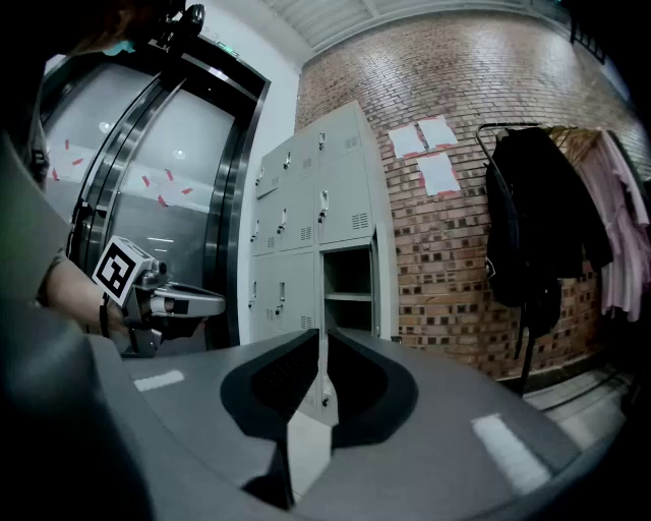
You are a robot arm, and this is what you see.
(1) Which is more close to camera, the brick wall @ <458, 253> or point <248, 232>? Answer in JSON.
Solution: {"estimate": "brick wall @ <458, 253>"}
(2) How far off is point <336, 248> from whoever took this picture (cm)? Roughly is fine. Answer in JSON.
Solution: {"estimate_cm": 67}
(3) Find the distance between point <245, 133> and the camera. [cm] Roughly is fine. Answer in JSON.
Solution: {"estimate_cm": 110}
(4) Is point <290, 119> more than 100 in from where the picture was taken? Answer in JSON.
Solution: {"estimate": false}
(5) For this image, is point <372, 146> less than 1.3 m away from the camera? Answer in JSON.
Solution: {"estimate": true}
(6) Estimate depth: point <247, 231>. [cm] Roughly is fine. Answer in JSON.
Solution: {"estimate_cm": 106}
